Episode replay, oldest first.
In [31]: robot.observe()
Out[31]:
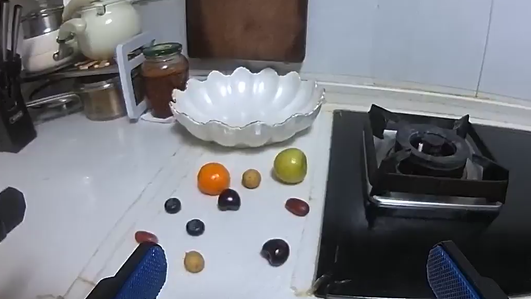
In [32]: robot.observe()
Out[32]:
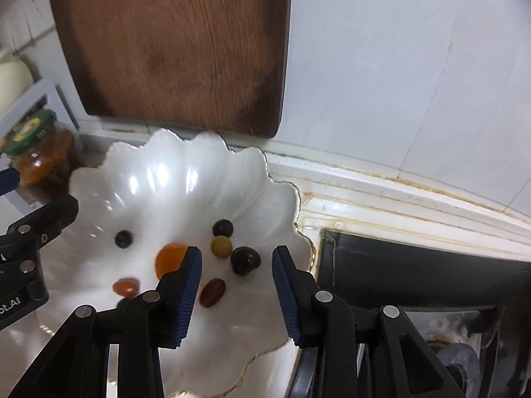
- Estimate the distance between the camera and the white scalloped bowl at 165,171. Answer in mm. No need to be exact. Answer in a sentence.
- The image puts the white scalloped bowl at 165,171 at a depth of 286 millimetres.
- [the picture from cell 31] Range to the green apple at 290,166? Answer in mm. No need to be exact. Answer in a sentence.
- The camera is separated from the green apple at 290,166 by 432 millimetres.
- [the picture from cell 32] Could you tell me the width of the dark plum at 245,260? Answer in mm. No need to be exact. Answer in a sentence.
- The real width of the dark plum at 245,260 is roughly 29 millimetres.
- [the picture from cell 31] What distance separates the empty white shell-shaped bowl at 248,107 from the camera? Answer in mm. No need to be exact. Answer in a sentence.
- Relative to the camera, the empty white shell-shaped bowl at 248,107 sits at a depth of 664 millimetres.
